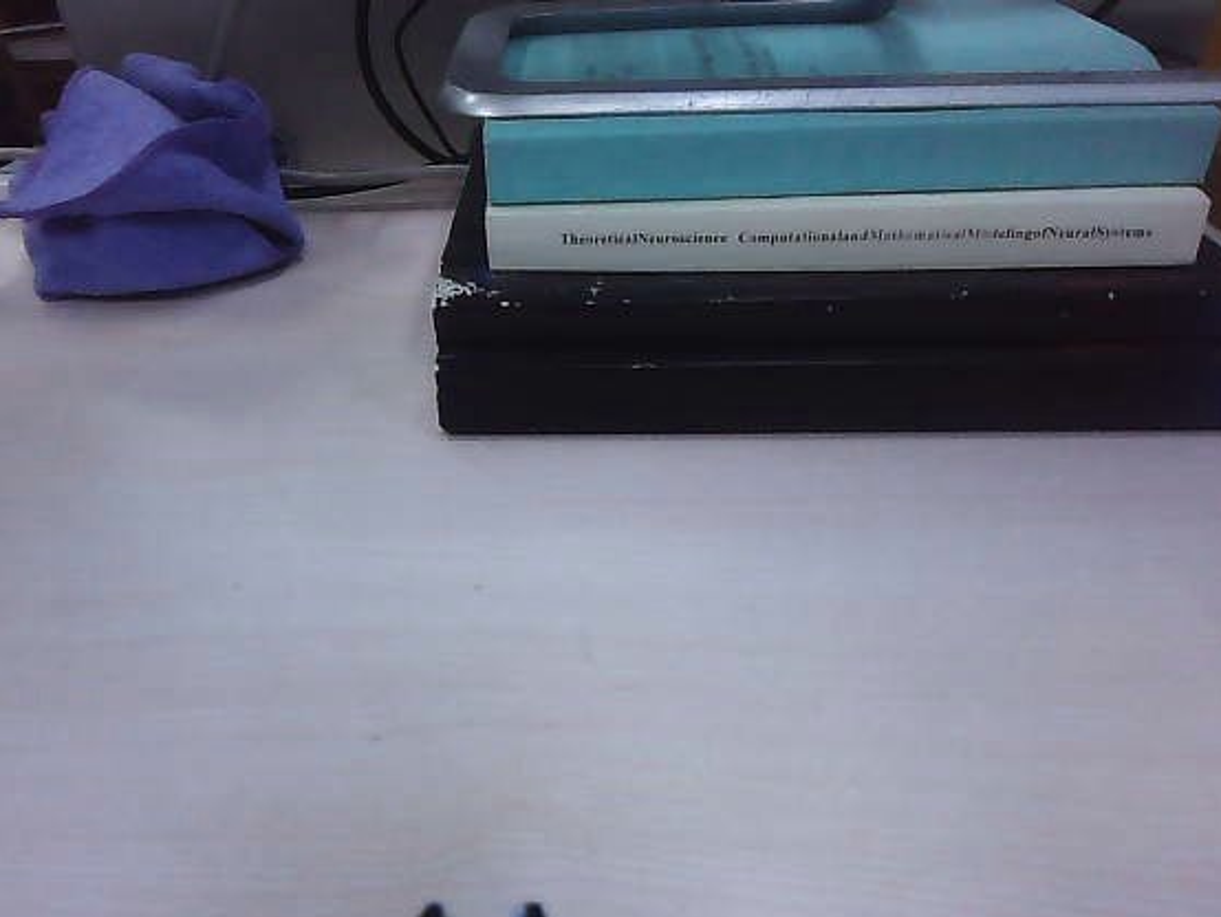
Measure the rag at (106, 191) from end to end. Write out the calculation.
Real size ≈ 12.1 cm
Opposite edges: (13, 218), (271, 144)
Size in pixels = √((271 - 13)² + (218 - 144)²) = 268 px
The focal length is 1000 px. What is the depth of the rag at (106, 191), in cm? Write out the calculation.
Distance = focal length · real size / size in pixels = 1000 · 12.1 / 268 = 45.1 cm
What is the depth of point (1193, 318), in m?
0.344
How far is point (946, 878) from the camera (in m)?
0.224
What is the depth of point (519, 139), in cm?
34.5
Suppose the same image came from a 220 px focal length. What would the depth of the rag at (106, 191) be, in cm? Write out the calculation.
Distance = focal length · real size / size in pixels = 220 · 12.1 / 268 = 9.9 cm
